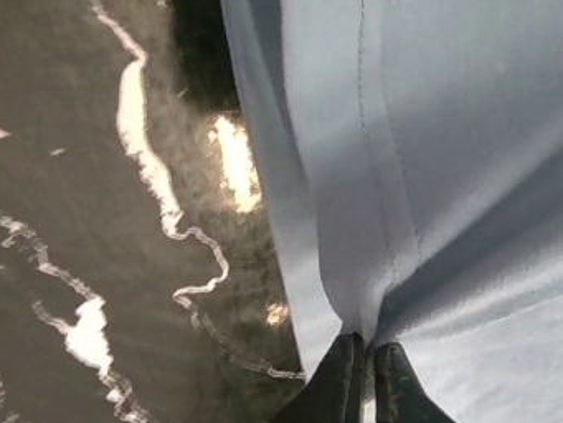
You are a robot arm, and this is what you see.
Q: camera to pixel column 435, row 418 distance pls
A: 9.0 cm
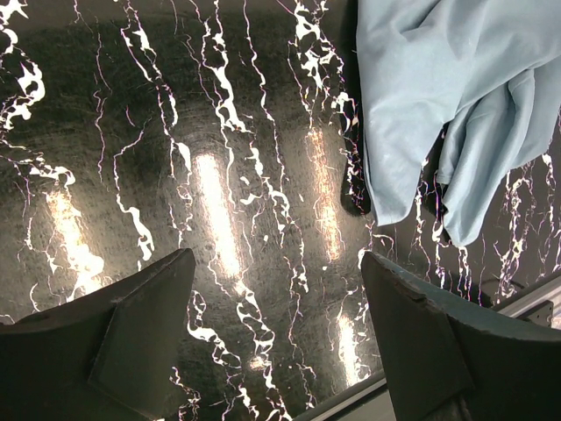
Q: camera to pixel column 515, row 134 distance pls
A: 42.2 cm
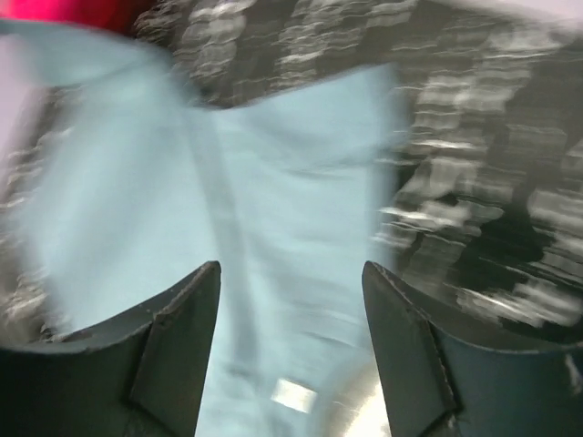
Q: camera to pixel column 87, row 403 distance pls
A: 5.8 cm
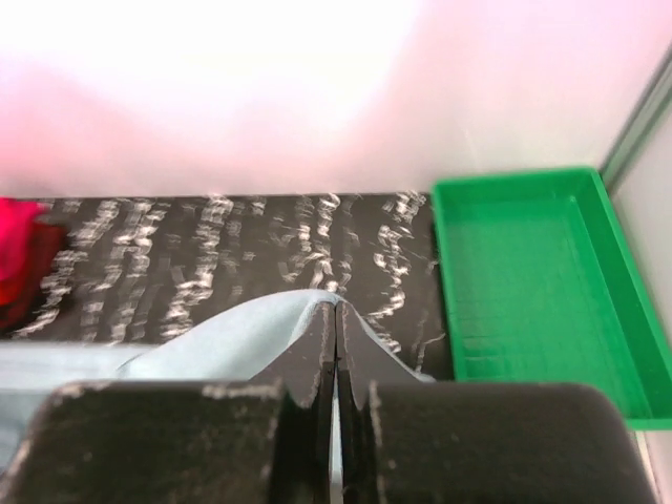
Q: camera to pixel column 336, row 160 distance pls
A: 67.3 cm
